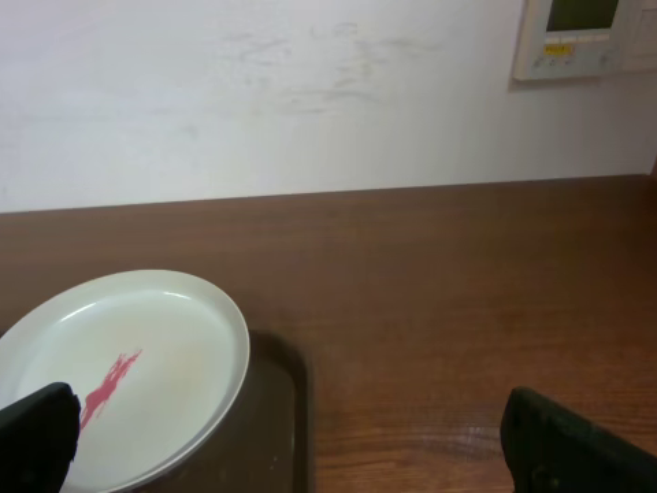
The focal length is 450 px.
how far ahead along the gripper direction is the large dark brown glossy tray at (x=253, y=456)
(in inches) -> Approx. 5 in
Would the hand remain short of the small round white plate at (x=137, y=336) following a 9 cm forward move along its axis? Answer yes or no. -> Yes
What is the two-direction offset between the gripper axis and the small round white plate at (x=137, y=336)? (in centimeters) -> Left: 12 cm, down: 14 cm
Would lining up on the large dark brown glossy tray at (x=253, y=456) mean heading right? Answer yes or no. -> No
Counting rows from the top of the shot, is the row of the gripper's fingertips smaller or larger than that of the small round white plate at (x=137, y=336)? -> Larger
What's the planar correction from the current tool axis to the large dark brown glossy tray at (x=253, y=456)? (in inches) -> Left: 1 in, down: 6 in
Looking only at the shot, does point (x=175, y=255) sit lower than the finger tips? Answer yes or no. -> No
